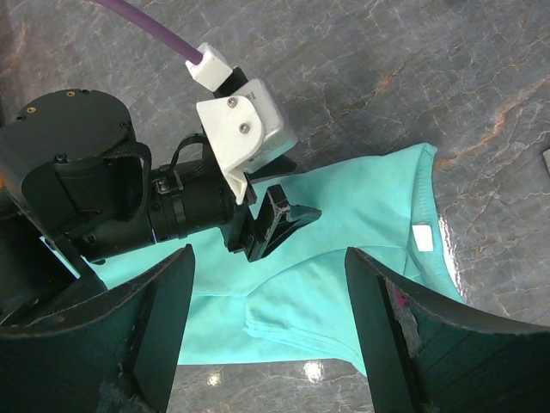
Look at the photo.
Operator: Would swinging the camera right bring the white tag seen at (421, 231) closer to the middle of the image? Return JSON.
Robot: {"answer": "yes"}
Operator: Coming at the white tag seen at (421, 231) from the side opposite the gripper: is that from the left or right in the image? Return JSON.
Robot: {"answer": "right"}
